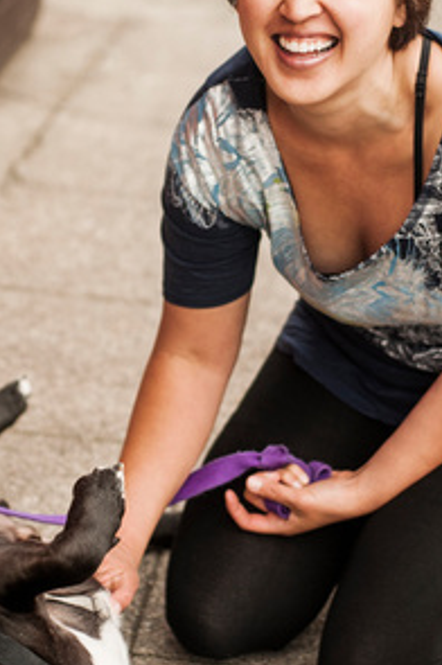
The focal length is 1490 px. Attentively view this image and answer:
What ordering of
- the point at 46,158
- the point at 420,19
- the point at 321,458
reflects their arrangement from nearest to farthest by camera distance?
the point at 420,19 → the point at 321,458 → the point at 46,158

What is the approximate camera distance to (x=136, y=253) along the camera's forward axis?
4.34m

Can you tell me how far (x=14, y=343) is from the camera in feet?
12.5

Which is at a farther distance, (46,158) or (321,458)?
(46,158)

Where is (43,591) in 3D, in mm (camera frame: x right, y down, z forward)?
(-261, 382, 2229)

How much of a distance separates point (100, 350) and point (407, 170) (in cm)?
153

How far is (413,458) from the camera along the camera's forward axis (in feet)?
8.45

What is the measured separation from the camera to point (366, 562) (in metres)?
2.66

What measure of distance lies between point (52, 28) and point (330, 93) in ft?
13.4

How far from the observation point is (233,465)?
276 cm

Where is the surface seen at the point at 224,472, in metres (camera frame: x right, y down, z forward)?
(0.01, 0.26, 2.76)

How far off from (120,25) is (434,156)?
4.10 metres

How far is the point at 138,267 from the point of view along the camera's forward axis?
4272 millimetres

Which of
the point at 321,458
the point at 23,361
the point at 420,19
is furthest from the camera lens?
the point at 23,361

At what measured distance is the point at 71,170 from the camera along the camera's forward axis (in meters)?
4.86

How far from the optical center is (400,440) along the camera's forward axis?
2.58 m

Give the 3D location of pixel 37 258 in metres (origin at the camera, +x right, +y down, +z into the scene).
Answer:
(-0.53, -0.21, 4.28)

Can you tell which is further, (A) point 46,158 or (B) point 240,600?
(A) point 46,158

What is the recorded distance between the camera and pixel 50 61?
5.79 m

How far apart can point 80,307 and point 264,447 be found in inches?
49.9

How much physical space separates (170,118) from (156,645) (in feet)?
9.40

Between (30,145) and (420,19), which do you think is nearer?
(420,19)

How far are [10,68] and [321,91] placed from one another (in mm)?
3557
